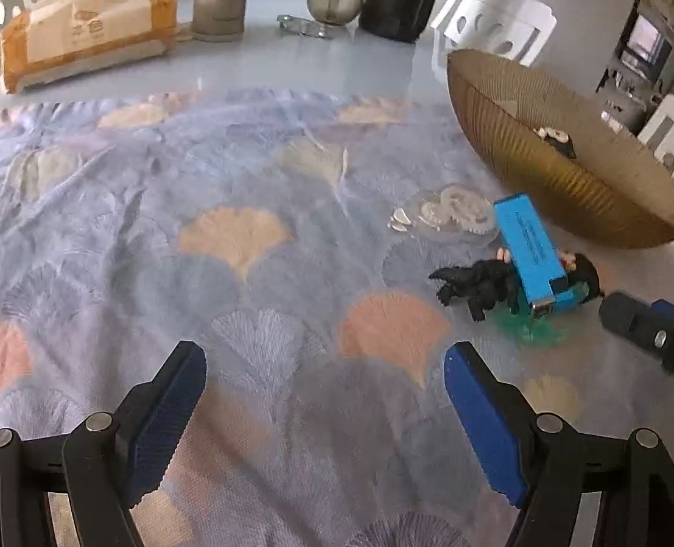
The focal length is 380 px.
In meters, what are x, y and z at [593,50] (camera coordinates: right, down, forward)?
(1.089, -0.898, 1.077)

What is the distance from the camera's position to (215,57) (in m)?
0.33

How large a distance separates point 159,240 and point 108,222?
32 mm

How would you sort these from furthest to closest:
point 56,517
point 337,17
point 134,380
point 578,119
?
point 337,17 > point 578,119 > point 134,380 > point 56,517

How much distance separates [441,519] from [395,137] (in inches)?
10.25

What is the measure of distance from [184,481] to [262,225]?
0.423 feet

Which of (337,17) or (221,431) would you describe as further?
(337,17)

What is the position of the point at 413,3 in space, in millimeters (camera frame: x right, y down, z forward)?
(125, -419, 468)

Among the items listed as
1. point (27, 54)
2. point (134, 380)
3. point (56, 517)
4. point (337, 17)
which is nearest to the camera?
point (56, 517)

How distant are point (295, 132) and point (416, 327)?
165 mm

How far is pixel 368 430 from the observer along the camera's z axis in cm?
13.5

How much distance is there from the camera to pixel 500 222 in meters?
0.20

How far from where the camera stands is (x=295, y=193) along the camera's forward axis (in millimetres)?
211

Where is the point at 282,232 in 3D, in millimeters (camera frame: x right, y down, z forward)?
(-28, -21, 191)

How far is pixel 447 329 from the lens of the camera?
0.17 metres

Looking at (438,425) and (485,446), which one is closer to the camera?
(485,446)

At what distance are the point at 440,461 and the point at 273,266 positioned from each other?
0.12 meters

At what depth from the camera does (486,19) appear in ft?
2.24

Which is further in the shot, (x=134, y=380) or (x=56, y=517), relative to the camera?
(x=134, y=380)

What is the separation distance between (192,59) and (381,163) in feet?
0.79

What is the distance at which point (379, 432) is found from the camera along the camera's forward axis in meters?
0.14

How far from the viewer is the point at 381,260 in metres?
0.19

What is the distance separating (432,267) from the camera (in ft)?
0.65
